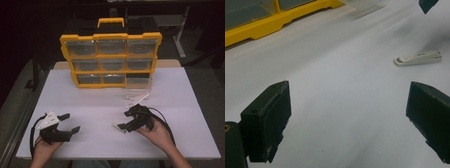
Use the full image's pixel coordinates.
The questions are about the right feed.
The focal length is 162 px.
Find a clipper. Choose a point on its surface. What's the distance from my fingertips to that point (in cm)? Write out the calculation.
Where the fingertips would meet: pixel (349, 89), depth ≈ 11.2 cm
Clipper: pixel (418, 58), depth ≈ 23.7 cm
Ahead = object depth − fingertip depth = 23.7 − 11.2 = 12.5 cm
Right of the fingertips ≈ 11.3 cm
Down from the fingertips ≈ -3.9 cm
Total distance = √(ahead² + right² + down²) = √(12.5² + 11.3² + (-3.9)²) = 17.3 cm
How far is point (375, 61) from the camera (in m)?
0.247
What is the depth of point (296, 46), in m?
0.271
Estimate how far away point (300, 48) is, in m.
0.267
